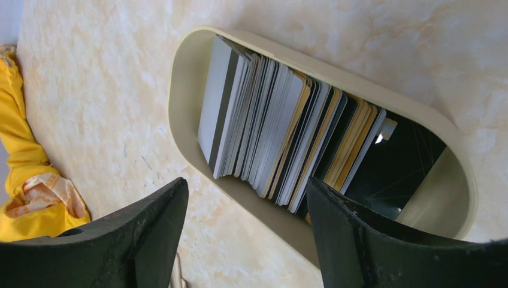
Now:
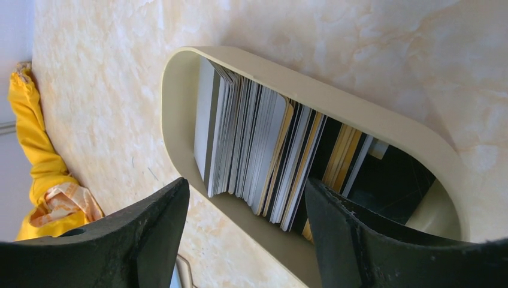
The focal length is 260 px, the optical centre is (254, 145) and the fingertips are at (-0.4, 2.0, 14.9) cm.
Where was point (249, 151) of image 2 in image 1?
[259, 133]
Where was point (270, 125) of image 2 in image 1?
[283, 107]
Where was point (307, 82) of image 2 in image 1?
[323, 65]
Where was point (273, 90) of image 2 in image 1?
[293, 70]
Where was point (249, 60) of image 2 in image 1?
[266, 42]
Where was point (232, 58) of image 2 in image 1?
[250, 39]
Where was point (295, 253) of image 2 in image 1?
[300, 235]
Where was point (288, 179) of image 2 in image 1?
[299, 161]
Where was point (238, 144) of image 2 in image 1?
[248, 126]
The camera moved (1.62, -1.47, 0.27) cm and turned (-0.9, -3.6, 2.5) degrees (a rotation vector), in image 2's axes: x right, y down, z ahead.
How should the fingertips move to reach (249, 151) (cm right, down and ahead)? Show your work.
In image 1: (259, 133)
Lens distortion: small
Corrected for the turn = (259, 133) rotated by (0.9, 3.6, -2.5) degrees = (275, 128)
Parallax in x = 275 - 249 = 26 px
Pixels from centre = 275 - 254 = 21 px
Depth = (focal length · move right - pixels from centre · move ahead) / parallax = (260 · 1.62 - 21 · 0.27) / 26 = (421.2 - 5.67) / 26 = 415.53 / 26 = 16.0 cm
Right of the camera = (x - centre x) · depth / focal length = (249 - 254) · 16.0 / 260 = -0.3 cm
Down from the camera = (y - centre y) · depth / focal length = (151 - 145) · 16.0 / 260 = 0.4 cm
From the fingertips = (right, down, depth) - fingertips = (-0.3, 0.4, 16.0) - (-0.4, 2.0, 14.9) = (0.1, -1.6, 1.1) cm
Between the fingers? no
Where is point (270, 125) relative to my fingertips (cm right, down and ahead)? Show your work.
In image 1: (283, 107)
Lens distortion: small
Corrected for the turn = (283, 107) rotated by (0.9, 3.6, -2.5) degrees = (298, 101)
Parallax in x = 298 - 270 = 28 px
Pixels from centre = 298 - 254 = 44 px
Depth = (focal length · move right - pixels from centre · move ahead) / parallax = (260 · 1.62 - 44 · 0.27) / 28 = (421.2 - 11.88) / 28 = 409.32 / 28 = 14.6 cm
Right of the camera = (x - centre x) · depth / focal length = (270 - 254) · 14.6 / 260 = 0.9 cm
Down from the camera = (y - centre y) · depth / focal length = (125 - 145) · 14.6 / 260 = -1.1 cm
From the fingertips = (right, down, depth) - fingertips = (0.9, -1.1, 14.6) - (-0.4, 2.0, 14.9) = (1.3, -3.1, -0.3) cm
Between the fingers? no
